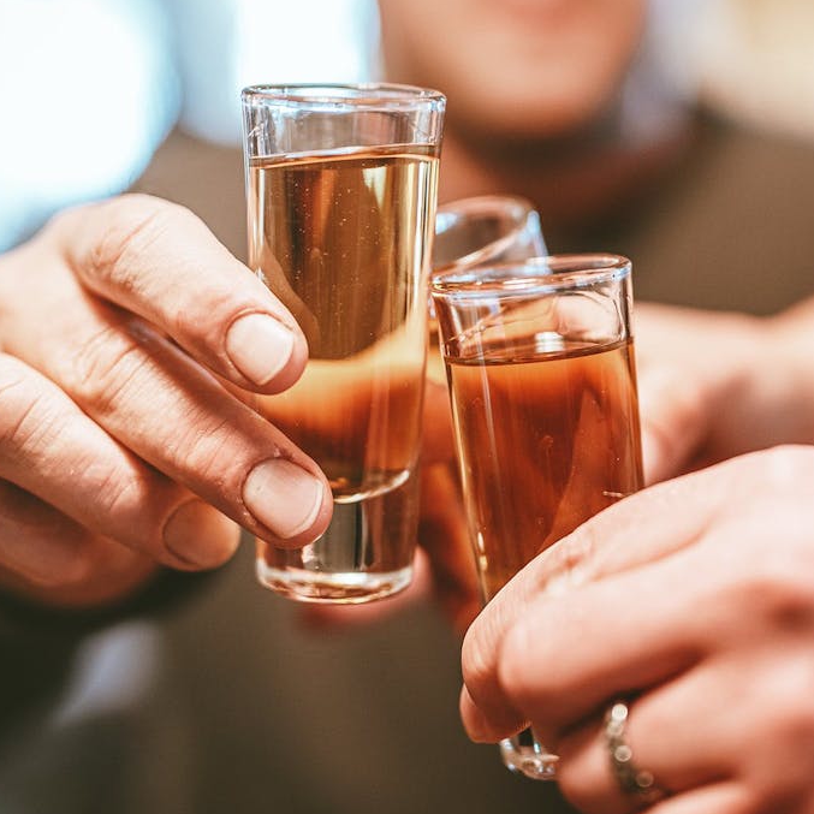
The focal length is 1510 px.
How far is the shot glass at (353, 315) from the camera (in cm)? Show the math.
Endpoints: (343, 85), (343, 606)
Actual span ≈ 10.2 cm
Span in pixels = 606 - 85 = 521 px
Distance from the camera = focal length * actual span / span in pixels = 1510 * 10.2 / 521 = 29.6 cm
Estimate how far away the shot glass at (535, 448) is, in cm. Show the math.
Endpoints: (436, 275), (486, 603)
Actual span ≈ 6.5 cm
Span in pixels = sqrt((486 - 436)^2 + (603 - 275)^2) = 332 px
Distance from the camera = focal length * actual span / span in pixels = 1510 * 6.5 / 332 = 29.6 cm
